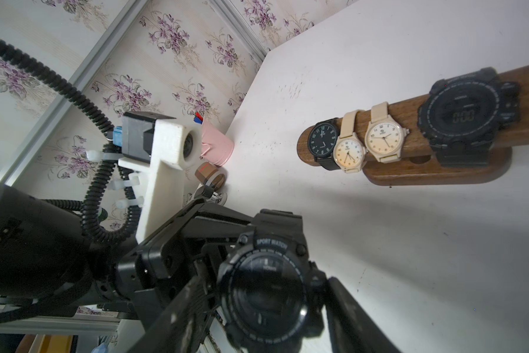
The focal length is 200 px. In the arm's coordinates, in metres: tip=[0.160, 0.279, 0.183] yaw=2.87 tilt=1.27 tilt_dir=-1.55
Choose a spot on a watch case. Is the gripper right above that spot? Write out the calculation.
Watch case: at (266, 290)
Where the gripper would land: (262, 288)
Offset right in the image: about 0.005 m
Offset up in the image: about -0.002 m
Image right, in the arm's axes = (cos(yaw), sin(yaw)) = (cos(2.87), sin(2.87)) = (-0.963, 0.268)
Image up, in the arm's axes = (-sin(yaw), cos(yaw)) = (-0.268, -0.963)
Move = offset right * image right + offset up * image up = 0.005 * (-0.963, 0.268) + (-0.002) * (-0.268, -0.963) = (-0.004, 0.003) m
Target = tip + move = (0.160, 0.279) + (-0.004, 0.003) = (0.156, 0.282) m
Length of the move = sqrt((-0.004)^2 + 0.003^2) = 0.005 m
Lined up (within 0.02 m)? 0.005 < 0.02, so yes
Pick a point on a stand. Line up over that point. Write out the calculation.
Stand: at (404, 109)
Where the gripper would land: (262, 288)
Offset right in the image: about 0.097 m
Offset up in the image: about 0.145 m
Image right, in the arm's axes = (cos(yaw), sin(yaw)) = (cos(2.87), sin(2.87)) = (-0.963, 0.268)
Image up, in the arm's axes = (-sin(yaw), cos(yaw)) = (-0.268, -0.963)
Move = offset right * image right + offset up * image up = 0.097 * (-0.963, 0.268) + 0.145 * (-0.268, -0.963) = (-0.132, -0.114) m
Target = tip + move = (0.160, 0.279) + (-0.132, -0.114) = (0.028, 0.165) m
Length of the move = sqrt((-0.132)^2 + (-0.114)^2) = 0.174 m
Already lined up (within 0.02 m)? 0.174 >= 0.02, so no
